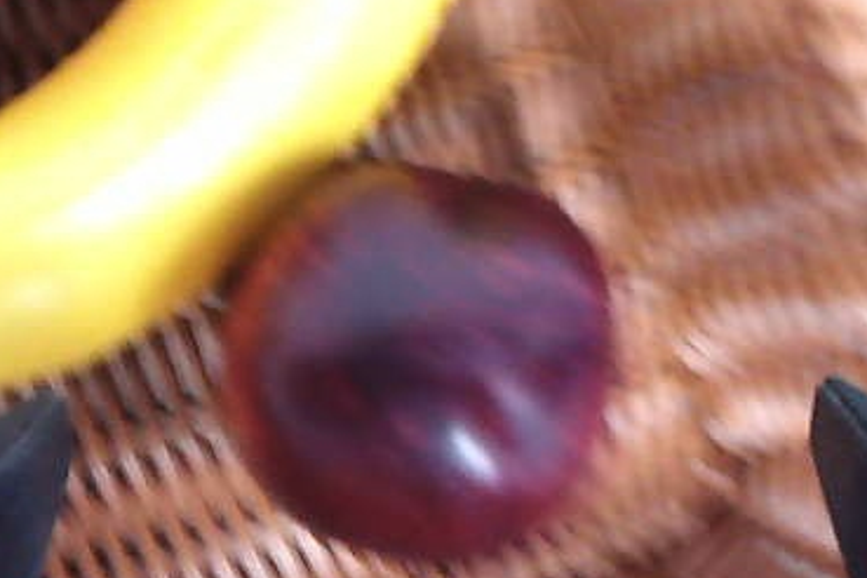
If this image were shown on a transparent display and viewed from its back, is the yellow banana to the left or right of the plum?
A. left B. right
B. right
To swap the yellow banana and the plum, which way should someone at the camera slide the yellow banana, left or right?
A. right B. left
A. right
If paint floods the photo upward from the bottom, does the yellow banana stay clear of it longer than the plum?
A. yes B. no
A. yes
